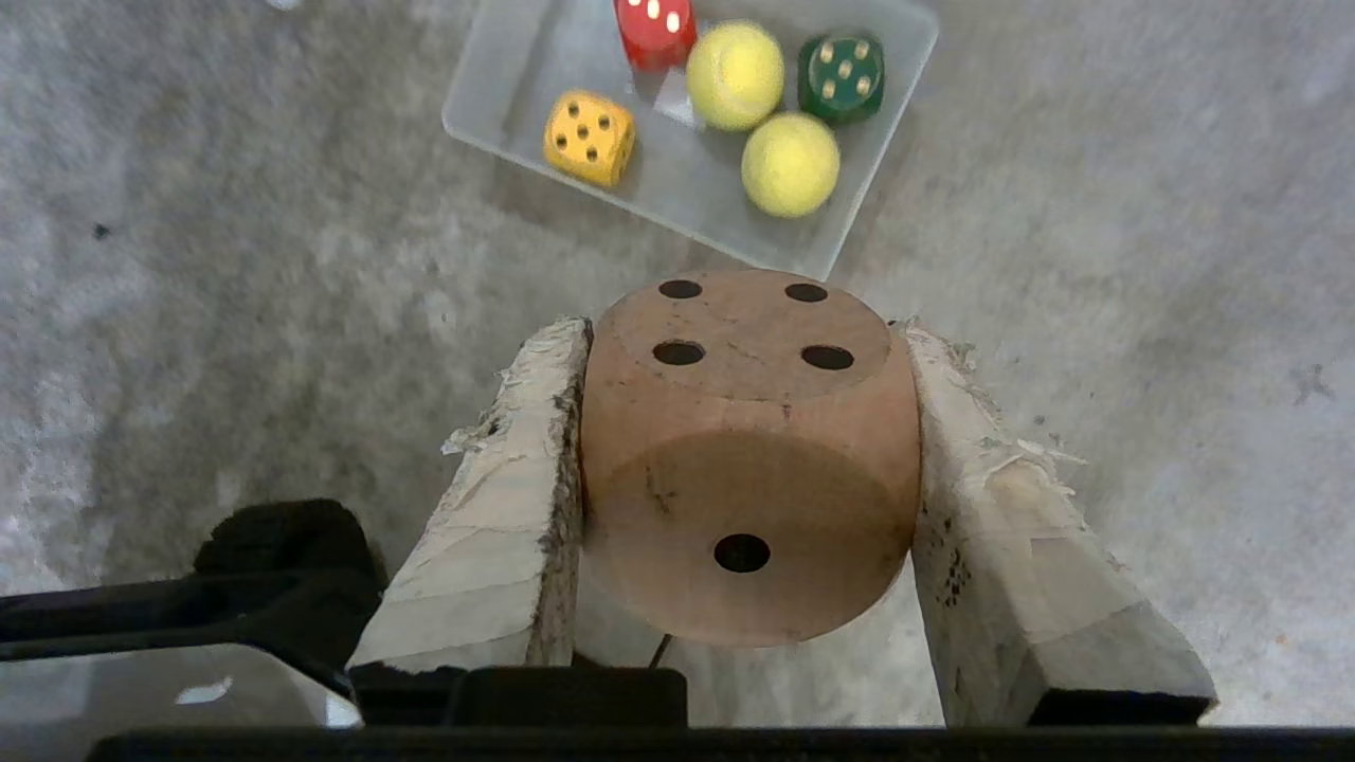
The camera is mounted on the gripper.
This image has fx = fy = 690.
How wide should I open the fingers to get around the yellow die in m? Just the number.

0.057

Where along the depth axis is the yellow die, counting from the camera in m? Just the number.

0.439

